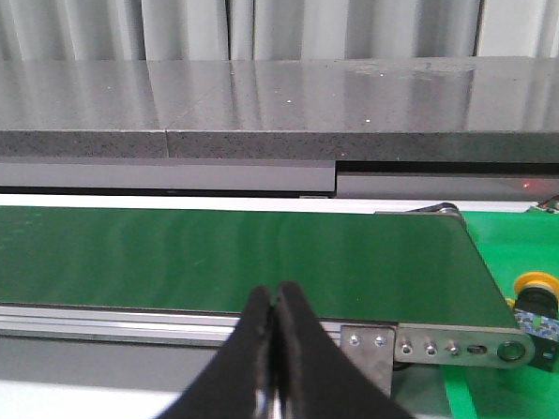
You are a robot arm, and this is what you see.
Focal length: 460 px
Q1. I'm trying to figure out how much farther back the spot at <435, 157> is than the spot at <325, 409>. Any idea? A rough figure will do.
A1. 51 cm

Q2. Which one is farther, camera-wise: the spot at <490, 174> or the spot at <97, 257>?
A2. the spot at <490, 174>

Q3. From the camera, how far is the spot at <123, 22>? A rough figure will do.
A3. 107 cm

